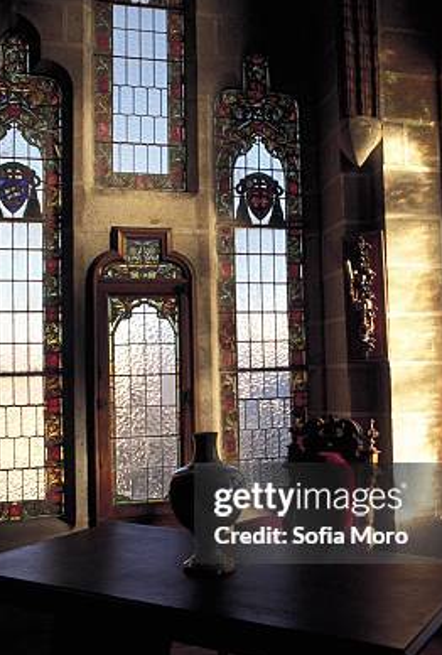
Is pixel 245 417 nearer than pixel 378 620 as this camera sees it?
No

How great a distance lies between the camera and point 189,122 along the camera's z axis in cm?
621

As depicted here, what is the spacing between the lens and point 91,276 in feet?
19.3

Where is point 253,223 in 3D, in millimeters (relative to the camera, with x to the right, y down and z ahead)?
(279, -870, 6293)

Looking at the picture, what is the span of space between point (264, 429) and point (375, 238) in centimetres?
184

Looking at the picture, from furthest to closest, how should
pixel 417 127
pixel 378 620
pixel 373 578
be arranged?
pixel 417 127 → pixel 373 578 → pixel 378 620

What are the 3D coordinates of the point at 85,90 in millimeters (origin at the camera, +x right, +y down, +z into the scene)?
(-1063, -1864, 6005)

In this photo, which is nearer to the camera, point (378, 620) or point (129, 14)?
point (378, 620)

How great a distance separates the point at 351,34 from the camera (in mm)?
5065

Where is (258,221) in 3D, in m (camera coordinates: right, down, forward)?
(0.32, -0.89, 6.31)

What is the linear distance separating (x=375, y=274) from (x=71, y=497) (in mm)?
2876

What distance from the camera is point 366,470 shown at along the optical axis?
15.5ft

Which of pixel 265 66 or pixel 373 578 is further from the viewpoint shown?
pixel 265 66

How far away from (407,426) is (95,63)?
149 inches

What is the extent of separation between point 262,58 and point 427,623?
520 cm

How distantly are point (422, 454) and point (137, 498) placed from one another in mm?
2243

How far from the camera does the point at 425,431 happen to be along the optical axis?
18.1 feet

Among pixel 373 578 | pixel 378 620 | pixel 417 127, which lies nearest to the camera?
pixel 378 620

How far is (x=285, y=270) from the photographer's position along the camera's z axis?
20.8 ft

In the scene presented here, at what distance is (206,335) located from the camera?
6.05 m

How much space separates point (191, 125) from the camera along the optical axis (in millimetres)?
6203

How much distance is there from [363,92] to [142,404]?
2887 mm

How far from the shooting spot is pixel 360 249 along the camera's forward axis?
5636mm
